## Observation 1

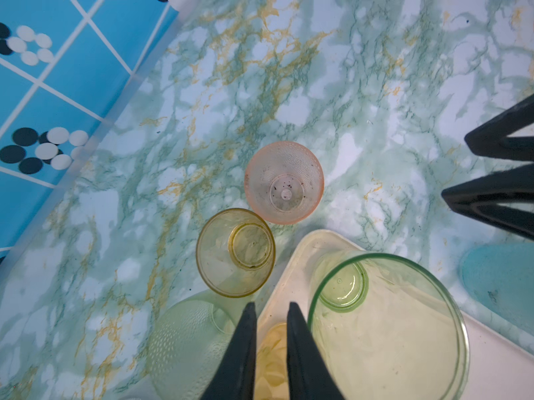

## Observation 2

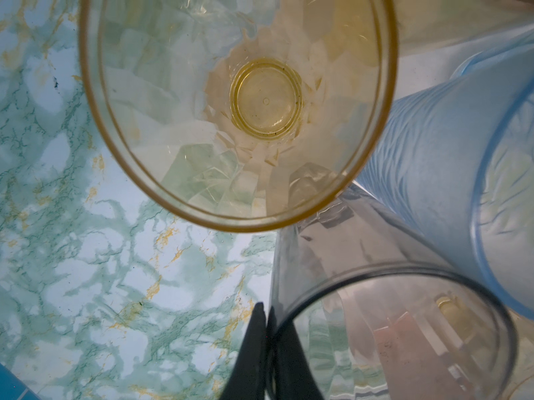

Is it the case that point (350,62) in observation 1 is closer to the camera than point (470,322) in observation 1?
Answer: No
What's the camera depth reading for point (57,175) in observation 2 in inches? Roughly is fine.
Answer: 9
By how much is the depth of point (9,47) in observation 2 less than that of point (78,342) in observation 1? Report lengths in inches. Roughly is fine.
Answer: 4
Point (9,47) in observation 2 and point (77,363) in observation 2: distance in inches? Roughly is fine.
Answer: 14
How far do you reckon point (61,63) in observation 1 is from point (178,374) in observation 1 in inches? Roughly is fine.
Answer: 14
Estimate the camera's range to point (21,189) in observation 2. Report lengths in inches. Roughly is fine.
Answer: 9
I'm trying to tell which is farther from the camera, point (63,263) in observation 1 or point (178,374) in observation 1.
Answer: point (63,263) in observation 1
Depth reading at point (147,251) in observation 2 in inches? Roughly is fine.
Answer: 10
